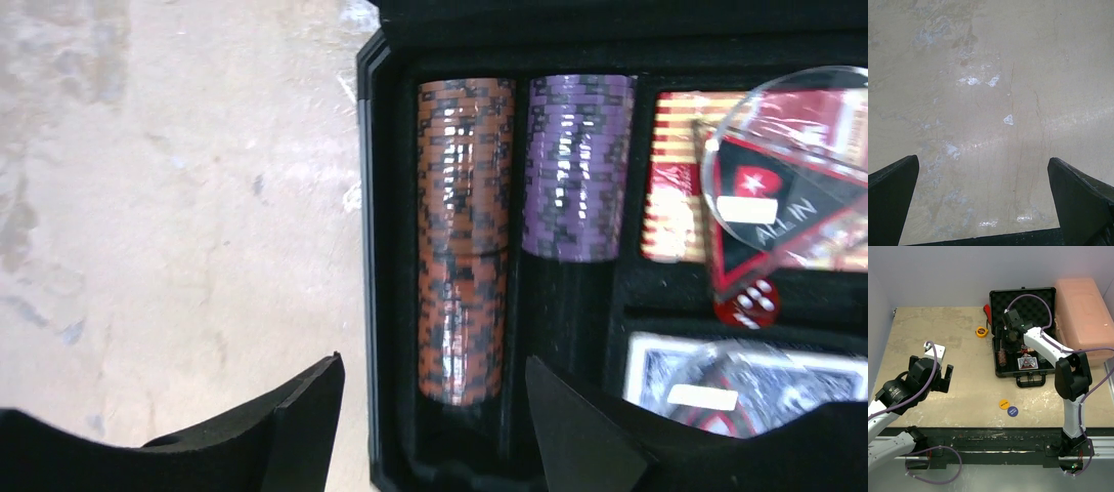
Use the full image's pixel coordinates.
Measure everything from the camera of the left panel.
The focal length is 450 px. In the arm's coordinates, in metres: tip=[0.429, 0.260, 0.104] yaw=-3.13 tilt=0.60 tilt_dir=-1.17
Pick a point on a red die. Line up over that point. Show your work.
Red die: pixel (752, 300)
Spot straight below the gripper: (460, 319)
Offset right in the image ≈ 0.115 m
Offset up in the image ≈ 0.010 m
Image right, in the arm's axes = (cos(yaw), sin(yaw)) = (cos(-3.13), sin(-3.13)) = (-1.000, -0.012)
Image up, in the arm's axes = (-sin(yaw), cos(yaw)) = (0.012, -1.000)
Move = offset right × image right + offset up × image up = 0.115 × (-1.000, -0.012) + 0.010 × (0.012, -1.000) = (-0.115, -0.011) m
New position = tip + move = (0.429, 0.260) + (-0.115, -0.011) = (0.314, 0.249) m
Distance to move = √((-0.115)² + (-0.011)²) = 0.116 m
Lined up to begin with (within 0.02 m)? 0.116 ≥ 0.02, so no
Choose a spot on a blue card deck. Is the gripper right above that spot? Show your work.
Blue card deck: pixel (817, 387)
Spot straight below the gripper: (460, 319)
Offset right in the image ≈ 0.143 m
Offset up in the image ≈ -0.025 m
Image right, in the arm's axes = (cos(yaw), sin(yaw)) = (cos(-3.13), sin(-3.13)) = (-1.000, -0.012)
Image up, in the arm's axes = (-sin(yaw), cos(yaw)) = (0.012, -1.000)
Move = offset right × image right + offset up × image up = 0.143 × (-1.000, -0.012) + (-0.025) × (0.012, -1.000) = (-0.143, 0.023) m
New position = tip + move = (0.429, 0.260) + (-0.143, 0.023) = (0.286, 0.283) m
Distance to move = √((-0.143)² + 0.023²) = 0.145 m
Lined up (within 0.02 m)? 0.145 ≥ 0.02, so no
